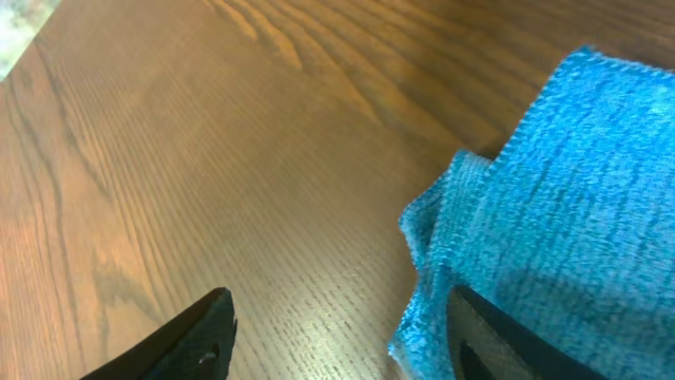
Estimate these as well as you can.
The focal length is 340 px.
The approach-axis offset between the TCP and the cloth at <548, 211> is 21 millimeters.
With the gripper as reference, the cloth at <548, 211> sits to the right.
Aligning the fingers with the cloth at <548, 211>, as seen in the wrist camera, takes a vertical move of 21 millimeters up.
